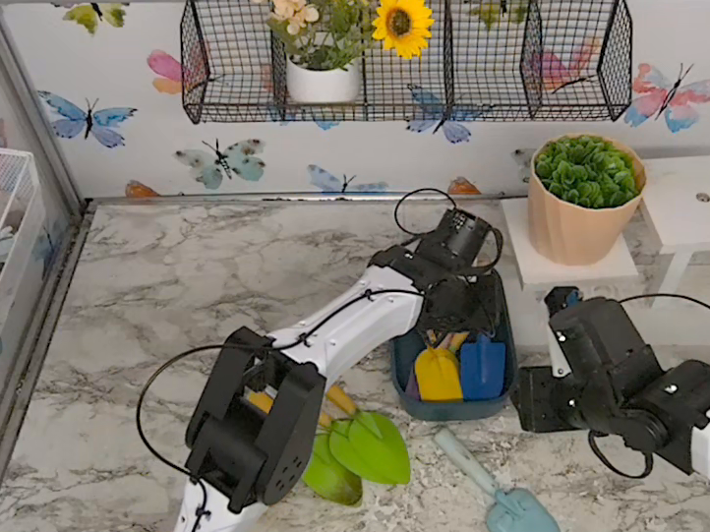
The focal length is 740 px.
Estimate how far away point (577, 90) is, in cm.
112.3
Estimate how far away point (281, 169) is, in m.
1.24
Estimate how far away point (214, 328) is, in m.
1.08
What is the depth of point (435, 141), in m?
1.19
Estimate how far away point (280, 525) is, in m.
0.89
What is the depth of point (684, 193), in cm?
92.2
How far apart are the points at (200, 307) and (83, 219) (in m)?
0.31
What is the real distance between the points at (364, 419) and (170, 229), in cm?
47.9
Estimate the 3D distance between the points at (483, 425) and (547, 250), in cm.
24.7
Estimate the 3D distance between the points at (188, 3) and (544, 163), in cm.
48.5
